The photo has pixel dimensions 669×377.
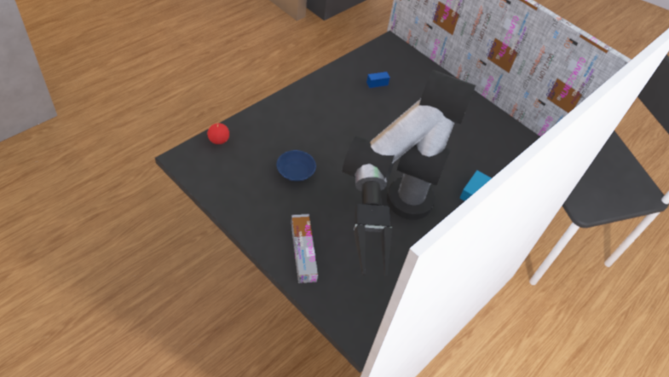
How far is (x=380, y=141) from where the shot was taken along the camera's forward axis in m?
1.471

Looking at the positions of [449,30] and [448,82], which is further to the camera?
[449,30]

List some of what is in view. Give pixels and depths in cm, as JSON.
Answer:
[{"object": "bowl", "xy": [296, 165], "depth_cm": 172.3}, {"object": "box", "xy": [303, 248], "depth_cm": 151.2}, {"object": "block", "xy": [475, 185], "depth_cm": 170.2}]

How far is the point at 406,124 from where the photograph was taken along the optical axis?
1447 millimetres

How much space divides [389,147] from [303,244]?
1.097 ft

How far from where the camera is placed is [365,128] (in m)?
1.855

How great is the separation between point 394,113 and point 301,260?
2.171 ft

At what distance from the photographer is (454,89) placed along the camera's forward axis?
4.604 feet

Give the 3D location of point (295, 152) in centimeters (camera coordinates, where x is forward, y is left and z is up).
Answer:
(172.5, 11.5, 10.7)

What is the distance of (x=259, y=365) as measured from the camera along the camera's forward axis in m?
2.081

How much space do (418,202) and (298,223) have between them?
34.2cm

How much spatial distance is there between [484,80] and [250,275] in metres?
1.142

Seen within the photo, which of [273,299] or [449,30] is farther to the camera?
[273,299]

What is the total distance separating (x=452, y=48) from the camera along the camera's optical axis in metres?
2.003

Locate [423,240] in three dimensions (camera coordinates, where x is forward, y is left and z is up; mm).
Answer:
(943, -144, -84)

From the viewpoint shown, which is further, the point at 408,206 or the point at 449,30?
the point at 449,30

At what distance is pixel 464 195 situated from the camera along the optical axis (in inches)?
66.92

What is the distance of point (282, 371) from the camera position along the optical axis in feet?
6.810
